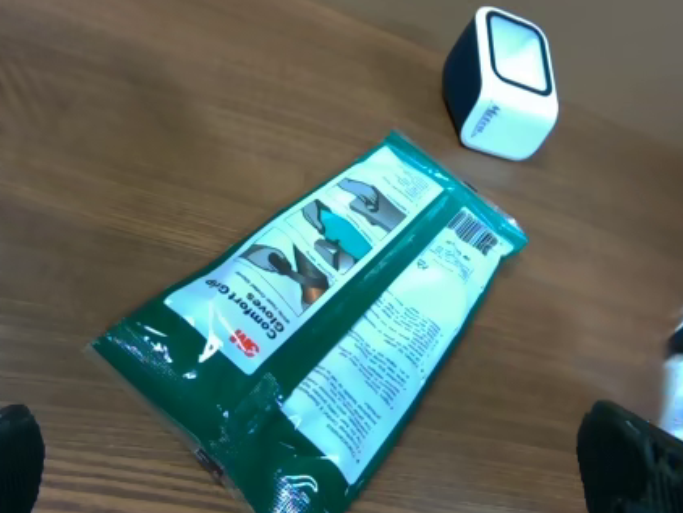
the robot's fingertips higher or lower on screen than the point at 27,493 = higher
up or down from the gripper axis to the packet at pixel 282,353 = down
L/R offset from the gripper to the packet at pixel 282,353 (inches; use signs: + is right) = -0.6
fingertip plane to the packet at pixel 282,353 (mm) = 146
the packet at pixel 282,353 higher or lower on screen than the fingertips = higher
